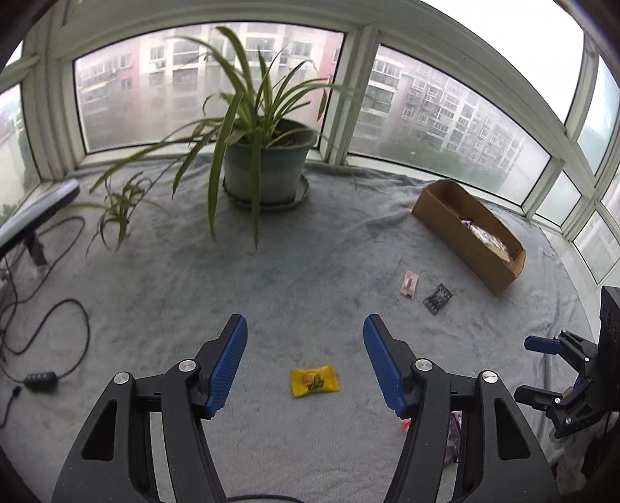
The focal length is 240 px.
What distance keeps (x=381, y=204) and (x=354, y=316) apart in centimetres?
25.7

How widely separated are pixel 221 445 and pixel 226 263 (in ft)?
0.685

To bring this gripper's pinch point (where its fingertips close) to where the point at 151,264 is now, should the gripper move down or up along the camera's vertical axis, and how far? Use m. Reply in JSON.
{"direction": "up", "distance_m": 0.025}

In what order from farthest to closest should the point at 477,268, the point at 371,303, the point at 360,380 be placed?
the point at 477,268 → the point at 371,303 → the point at 360,380

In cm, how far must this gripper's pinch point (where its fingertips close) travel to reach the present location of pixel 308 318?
13.1

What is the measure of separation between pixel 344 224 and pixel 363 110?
0.283 metres

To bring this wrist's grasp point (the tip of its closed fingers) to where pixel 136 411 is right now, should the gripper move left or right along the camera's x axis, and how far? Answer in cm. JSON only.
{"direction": "left", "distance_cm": 5.5}

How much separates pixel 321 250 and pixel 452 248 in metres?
0.263

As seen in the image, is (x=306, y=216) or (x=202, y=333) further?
(x=306, y=216)

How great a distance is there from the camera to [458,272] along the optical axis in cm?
35.6

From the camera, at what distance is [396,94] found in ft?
1.324

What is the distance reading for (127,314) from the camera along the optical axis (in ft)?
0.691

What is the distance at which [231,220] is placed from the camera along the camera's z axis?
336 mm

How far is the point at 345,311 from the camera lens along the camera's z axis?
27.1 cm

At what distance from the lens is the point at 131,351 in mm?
187

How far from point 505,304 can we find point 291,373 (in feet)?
1.334

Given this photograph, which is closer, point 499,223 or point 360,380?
point 360,380

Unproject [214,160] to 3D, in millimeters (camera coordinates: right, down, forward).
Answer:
(-93, -99, 215)

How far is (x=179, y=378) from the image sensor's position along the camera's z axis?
0.065 metres

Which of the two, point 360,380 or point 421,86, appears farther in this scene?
point 421,86

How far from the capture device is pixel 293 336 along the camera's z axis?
0.241m

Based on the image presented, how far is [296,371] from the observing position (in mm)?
209

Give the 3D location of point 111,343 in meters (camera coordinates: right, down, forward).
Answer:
(-0.211, 0.094, 0.183)

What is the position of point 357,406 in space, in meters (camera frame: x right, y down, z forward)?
(0.051, 0.147, 0.200)

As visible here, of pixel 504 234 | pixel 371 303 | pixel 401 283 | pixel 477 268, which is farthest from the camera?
pixel 504 234

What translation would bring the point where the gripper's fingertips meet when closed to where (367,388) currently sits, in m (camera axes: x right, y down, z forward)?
(0.063, 0.100, 0.083)

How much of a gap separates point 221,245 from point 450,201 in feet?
1.692
